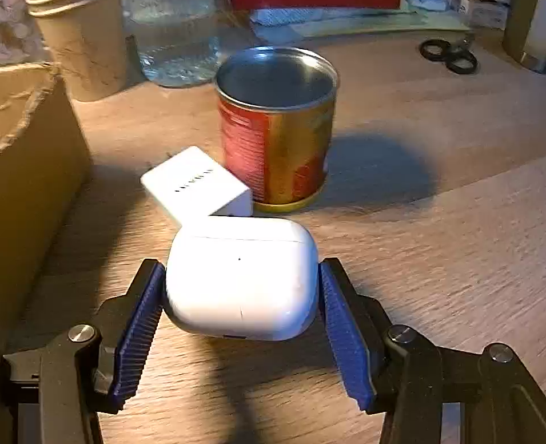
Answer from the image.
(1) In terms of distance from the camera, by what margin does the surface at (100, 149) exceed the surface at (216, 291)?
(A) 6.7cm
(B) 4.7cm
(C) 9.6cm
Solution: (C) 9.6cm
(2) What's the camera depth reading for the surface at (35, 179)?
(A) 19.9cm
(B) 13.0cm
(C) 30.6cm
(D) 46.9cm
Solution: (B) 13.0cm
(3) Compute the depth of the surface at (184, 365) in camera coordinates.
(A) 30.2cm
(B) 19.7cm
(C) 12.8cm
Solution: (C) 12.8cm
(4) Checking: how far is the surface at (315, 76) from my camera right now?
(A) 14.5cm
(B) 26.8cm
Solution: (A) 14.5cm
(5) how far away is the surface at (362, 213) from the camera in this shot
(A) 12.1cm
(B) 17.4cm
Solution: (B) 17.4cm
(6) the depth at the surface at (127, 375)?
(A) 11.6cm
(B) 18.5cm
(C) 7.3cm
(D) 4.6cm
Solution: (C) 7.3cm
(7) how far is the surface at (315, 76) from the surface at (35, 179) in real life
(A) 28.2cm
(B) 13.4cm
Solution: (B) 13.4cm
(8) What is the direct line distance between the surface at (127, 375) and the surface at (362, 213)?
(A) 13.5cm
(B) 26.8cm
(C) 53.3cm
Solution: (A) 13.5cm
